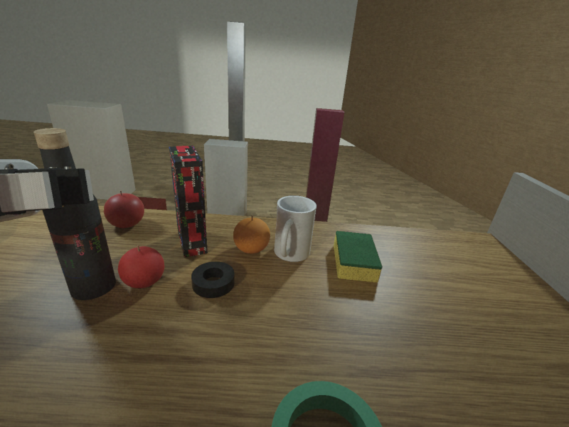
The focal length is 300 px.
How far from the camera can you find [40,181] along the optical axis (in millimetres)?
187

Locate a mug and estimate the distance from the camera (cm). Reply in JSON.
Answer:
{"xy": [296, 226], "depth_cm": 51.3}

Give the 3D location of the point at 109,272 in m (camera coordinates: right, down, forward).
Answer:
(-0.256, 0.087, 0.442)

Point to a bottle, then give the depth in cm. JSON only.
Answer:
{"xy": [76, 228], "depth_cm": 38.2}

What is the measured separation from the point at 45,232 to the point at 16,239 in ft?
0.144

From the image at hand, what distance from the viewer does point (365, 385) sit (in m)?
0.347

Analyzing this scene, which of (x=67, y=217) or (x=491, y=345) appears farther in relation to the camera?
(x=491, y=345)

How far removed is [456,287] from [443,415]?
24.6 centimetres

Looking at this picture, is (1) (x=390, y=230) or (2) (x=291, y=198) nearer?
(2) (x=291, y=198)

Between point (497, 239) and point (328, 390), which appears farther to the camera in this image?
point (497, 239)

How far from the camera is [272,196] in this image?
291.6 centimetres

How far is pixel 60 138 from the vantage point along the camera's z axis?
34.8 cm

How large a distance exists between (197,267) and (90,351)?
171 mm

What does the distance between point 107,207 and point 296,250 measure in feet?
1.203

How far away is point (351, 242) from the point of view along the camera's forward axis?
21.85 inches

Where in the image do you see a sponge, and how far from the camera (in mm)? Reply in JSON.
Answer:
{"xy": [356, 257], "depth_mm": 514}

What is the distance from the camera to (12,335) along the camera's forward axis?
37.1 cm

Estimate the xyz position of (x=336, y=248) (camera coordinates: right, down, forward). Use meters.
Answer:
(0.096, 0.065, 0.555)

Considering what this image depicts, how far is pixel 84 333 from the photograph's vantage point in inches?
15.00

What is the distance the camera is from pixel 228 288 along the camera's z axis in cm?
46.0
